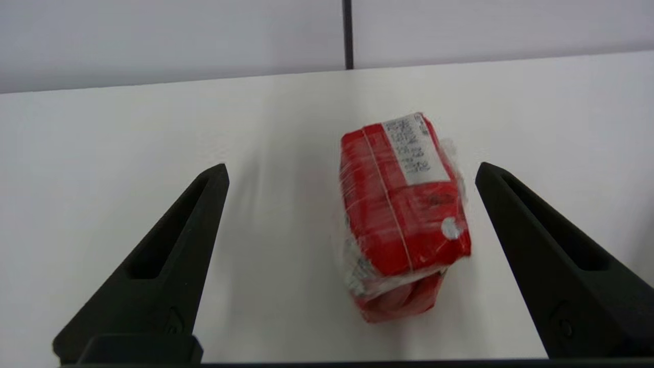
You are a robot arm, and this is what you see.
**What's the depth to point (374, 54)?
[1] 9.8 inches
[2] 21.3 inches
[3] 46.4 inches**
1

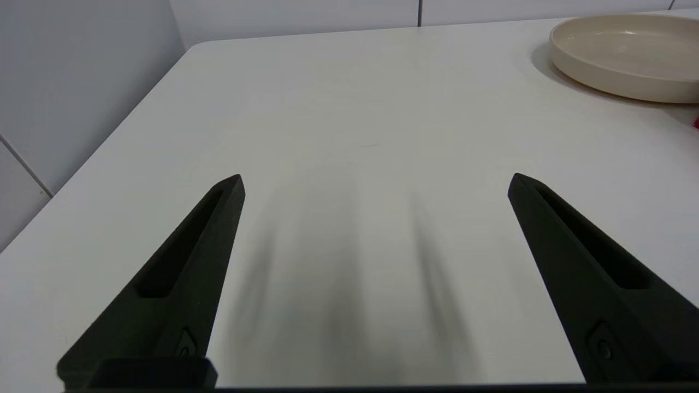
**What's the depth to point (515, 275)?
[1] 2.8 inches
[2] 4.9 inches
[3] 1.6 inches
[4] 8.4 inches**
4

